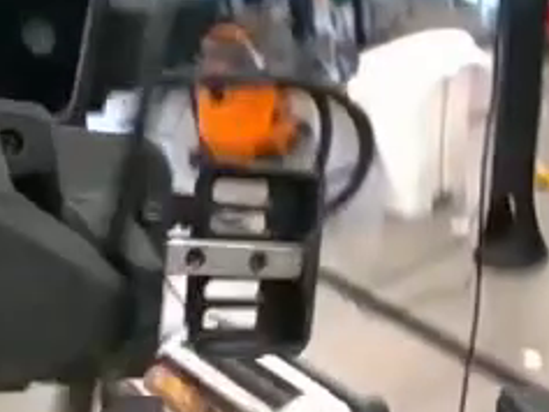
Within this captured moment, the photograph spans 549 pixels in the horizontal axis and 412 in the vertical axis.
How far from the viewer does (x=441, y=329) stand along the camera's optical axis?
2.292 meters

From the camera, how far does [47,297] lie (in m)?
0.146

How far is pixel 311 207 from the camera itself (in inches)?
9.36

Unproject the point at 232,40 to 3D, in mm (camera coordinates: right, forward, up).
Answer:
(-198, 3621, 769)

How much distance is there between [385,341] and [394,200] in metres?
0.898

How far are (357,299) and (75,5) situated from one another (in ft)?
7.721

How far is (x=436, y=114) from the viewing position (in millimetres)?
2926

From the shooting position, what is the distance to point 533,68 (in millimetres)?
2439

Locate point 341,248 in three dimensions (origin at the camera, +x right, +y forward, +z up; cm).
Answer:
(25.3, 285.1, -16.7)

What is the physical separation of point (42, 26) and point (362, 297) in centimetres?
236.9

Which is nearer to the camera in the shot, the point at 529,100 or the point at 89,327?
the point at 89,327

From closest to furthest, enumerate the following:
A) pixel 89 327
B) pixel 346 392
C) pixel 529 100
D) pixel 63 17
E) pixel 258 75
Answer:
1. pixel 89 327
2. pixel 63 17
3. pixel 346 392
4. pixel 529 100
5. pixel 258 75

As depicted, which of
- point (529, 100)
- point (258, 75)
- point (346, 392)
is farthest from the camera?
point (258, 75)

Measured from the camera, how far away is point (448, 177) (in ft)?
10.088

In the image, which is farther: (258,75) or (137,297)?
(258,75)

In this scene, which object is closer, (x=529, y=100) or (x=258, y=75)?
(x=529, y=100)

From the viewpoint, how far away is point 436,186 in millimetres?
3059

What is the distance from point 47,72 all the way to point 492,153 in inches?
98.47

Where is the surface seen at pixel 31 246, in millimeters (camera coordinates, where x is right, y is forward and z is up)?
(-48, 148, -8)

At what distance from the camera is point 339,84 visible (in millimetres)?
3207

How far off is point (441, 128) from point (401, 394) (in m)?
1.273

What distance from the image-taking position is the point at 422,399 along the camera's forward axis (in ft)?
6.577

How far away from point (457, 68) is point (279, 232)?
279.3 cm
